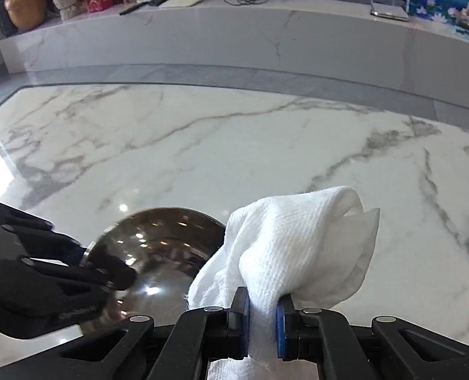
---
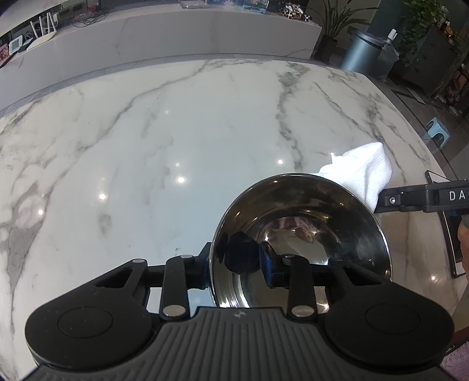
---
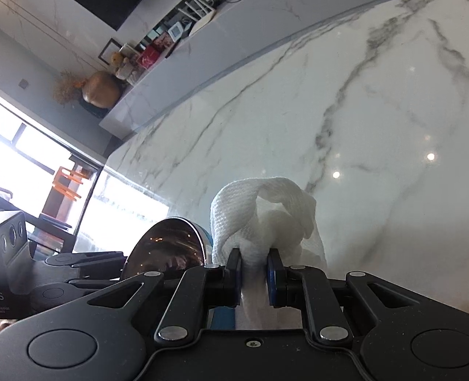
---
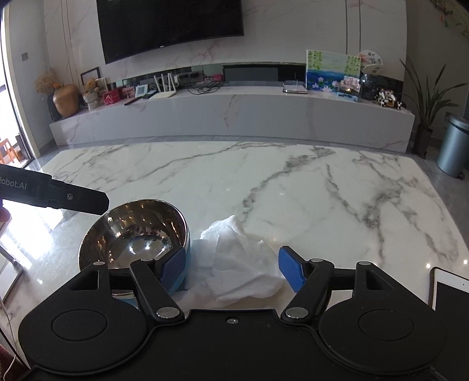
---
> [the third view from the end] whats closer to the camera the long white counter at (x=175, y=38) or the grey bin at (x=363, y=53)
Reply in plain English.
The long white counter.
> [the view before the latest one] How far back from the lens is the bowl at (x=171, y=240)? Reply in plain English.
Estimated at 8.6 inches.
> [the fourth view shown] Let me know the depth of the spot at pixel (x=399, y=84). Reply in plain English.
44.7 inches, roughly.
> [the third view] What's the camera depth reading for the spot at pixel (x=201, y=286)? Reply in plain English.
It's roughly 3.1 inches from the lens.
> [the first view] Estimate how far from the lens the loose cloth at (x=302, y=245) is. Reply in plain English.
It's roughly 5.1 inches from the lens.
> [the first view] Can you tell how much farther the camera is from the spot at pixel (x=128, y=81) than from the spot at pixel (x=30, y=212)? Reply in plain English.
Around 46.5 inches deeper.
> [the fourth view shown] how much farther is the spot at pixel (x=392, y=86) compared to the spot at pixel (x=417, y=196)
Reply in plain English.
by 32.7 inches
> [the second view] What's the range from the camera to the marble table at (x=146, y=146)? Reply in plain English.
Approximately 9.0 inches.
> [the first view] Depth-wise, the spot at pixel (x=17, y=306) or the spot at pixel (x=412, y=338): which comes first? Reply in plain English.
The spot at pixel (x=412, y=338) is nearer.
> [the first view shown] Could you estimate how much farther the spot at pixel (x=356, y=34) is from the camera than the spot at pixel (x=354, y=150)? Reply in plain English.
By about 31.6 inches.
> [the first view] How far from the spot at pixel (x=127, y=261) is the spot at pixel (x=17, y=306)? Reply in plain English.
Roughly 5.0 inches.
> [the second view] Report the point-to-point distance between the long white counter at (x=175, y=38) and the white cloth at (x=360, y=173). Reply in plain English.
Best guess: 51.4 inches.
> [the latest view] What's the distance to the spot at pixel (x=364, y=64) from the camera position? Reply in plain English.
Looks like 44.3 inches.
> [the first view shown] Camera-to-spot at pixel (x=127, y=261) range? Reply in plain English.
10.0 inches from the camera.
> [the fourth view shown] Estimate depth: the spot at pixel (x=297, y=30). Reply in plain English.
The depth is 44.7 inches.
